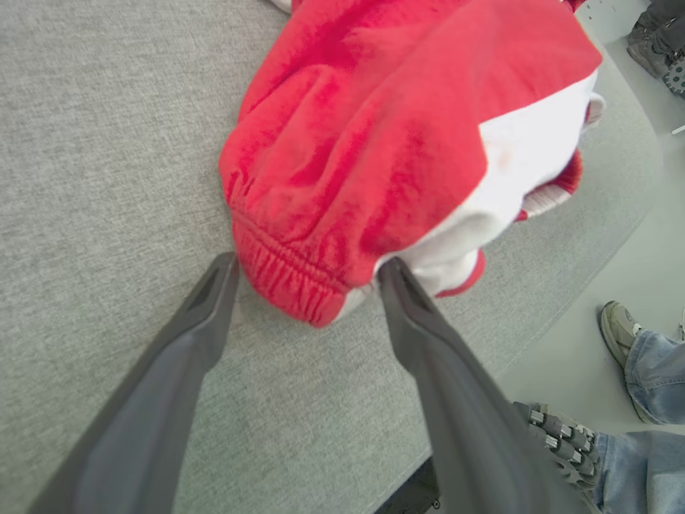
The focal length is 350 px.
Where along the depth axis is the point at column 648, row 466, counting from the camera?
22.1 in.

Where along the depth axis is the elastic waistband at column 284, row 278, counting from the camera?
4.0 in.

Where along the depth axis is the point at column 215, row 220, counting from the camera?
4.9 in.

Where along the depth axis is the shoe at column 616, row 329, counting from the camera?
33.6 in.

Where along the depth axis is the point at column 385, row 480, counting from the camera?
5.8 in.

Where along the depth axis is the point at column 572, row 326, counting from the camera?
32.0 in.

